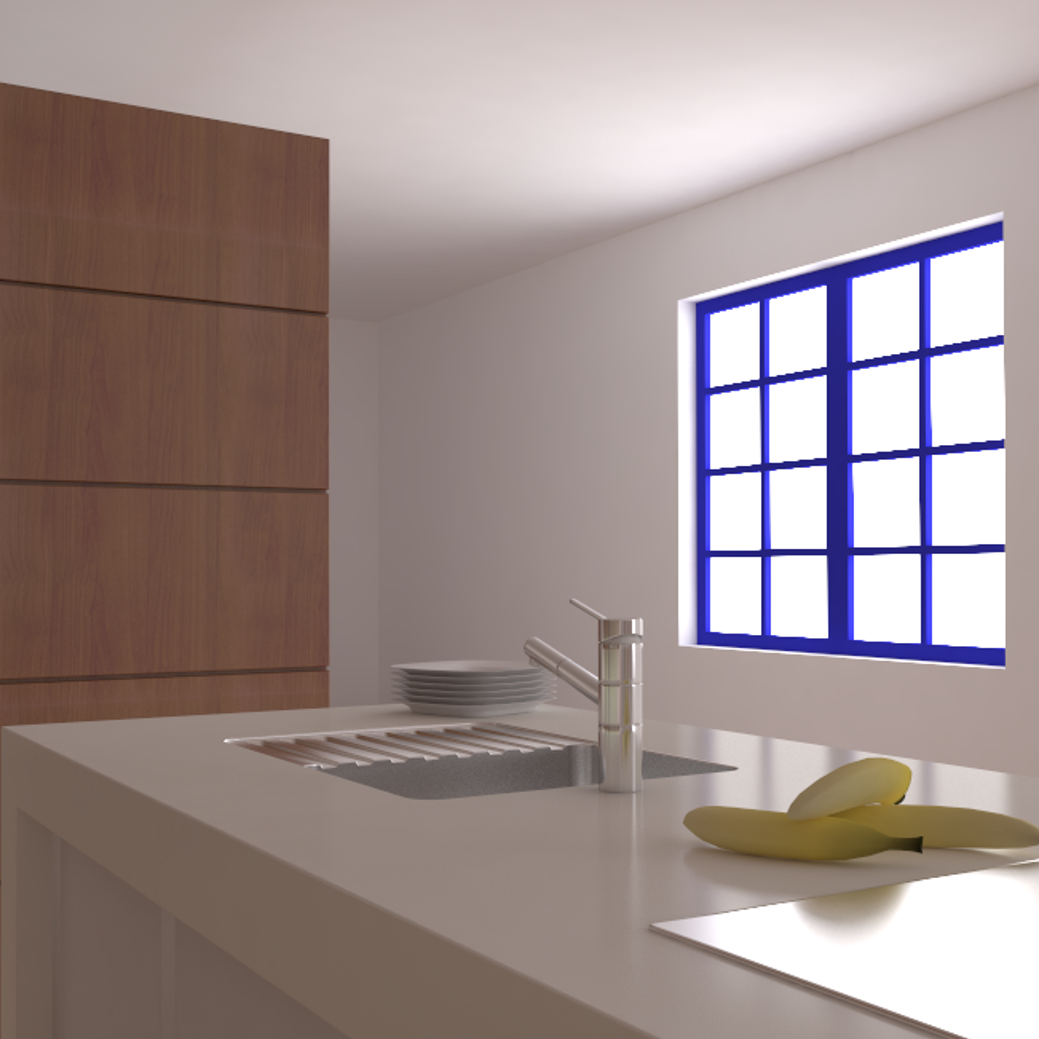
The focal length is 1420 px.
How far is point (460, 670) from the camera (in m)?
2.21
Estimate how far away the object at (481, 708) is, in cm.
221.7
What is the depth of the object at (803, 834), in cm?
108.4
